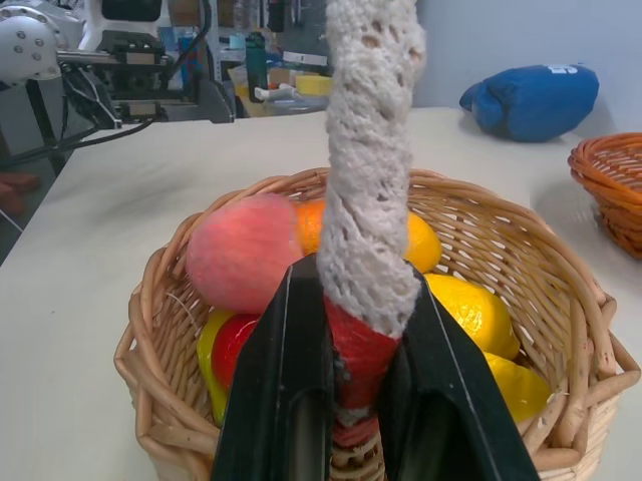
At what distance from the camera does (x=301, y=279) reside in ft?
0.228

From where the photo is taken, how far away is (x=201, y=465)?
11.0 centimetres

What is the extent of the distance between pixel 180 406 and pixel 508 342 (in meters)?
0.168

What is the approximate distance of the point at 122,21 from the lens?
0.951 ft

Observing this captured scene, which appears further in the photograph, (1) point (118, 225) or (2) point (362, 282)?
(1) point (118, 225)

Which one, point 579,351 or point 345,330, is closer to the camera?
point 345,330

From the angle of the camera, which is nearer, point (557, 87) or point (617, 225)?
point (617, 225)

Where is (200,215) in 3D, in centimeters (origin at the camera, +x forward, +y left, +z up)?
(20.9, 6.2, 1.3)

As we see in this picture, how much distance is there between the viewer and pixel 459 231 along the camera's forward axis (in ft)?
0.817

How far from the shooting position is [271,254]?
0.173m

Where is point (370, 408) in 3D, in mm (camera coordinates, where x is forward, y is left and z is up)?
(70, -9, -30)

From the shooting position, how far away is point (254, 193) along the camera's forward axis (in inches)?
8.93

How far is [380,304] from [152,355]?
0.357ft

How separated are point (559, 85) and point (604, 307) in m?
0.539

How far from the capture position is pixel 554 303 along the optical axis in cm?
19.3

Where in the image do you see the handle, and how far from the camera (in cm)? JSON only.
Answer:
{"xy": [370, 181], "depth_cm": 6.0}

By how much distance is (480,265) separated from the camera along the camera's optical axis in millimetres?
243

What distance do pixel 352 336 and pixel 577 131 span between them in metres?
0.779
